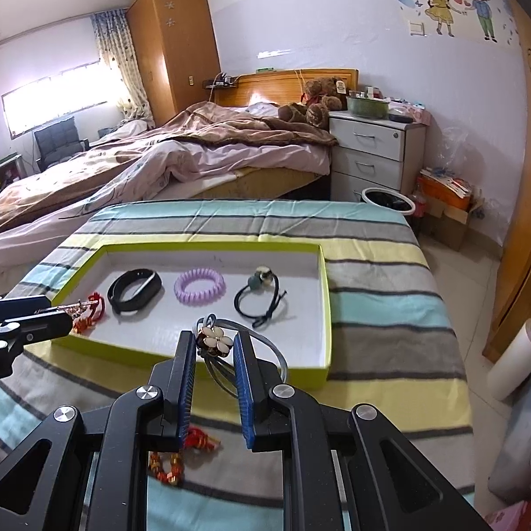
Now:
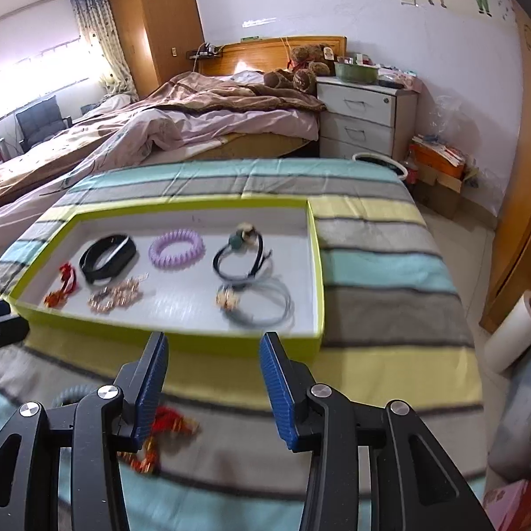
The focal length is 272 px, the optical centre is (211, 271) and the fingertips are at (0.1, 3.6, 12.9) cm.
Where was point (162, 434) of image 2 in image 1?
[186, 451]
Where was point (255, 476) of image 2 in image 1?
[267, 487]
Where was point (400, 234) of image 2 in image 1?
[402, 275]
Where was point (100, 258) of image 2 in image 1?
[127, 289]
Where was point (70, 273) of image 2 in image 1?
[99, 302]
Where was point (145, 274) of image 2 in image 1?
[171, 308]
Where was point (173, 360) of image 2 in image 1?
[198, 385]
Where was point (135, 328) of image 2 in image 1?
[162, 355]
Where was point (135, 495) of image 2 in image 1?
[160, 503]
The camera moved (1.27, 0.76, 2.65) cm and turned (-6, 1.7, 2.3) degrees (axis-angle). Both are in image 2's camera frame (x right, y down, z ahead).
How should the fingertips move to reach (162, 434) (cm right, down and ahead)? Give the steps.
Match in image 1: (186, 451)
Lens distortion: too large to triangulate
Depth by eye ~ 14.3 cm
Right of the camera ~ -3.0 cm
Down from the camera ~ 9.9 cm
From the fingertips = (right, down, depth) - fingertips = (-3.0, 9.9, 14.3) - (0.1, 3.6, 12.9) = (-3.1, 6.3, 1.4) cm
Between the fingers? no
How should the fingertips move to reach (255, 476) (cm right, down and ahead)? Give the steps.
Match in image 1: (267, 487)
Lens distortion: too large to triangulate
Depth by eye ~ 11.7 cm
Right of the camera ~ 2.4 cm
Down from the camera ~ 11.2 cm
From the fingertips = (right, down, depth) - fingertips = (2.4, 11.2, 11.7) - (0.1, 3.6, 12.9) = (2.3, 7.6, -1.2) cm
Between the fingers? no
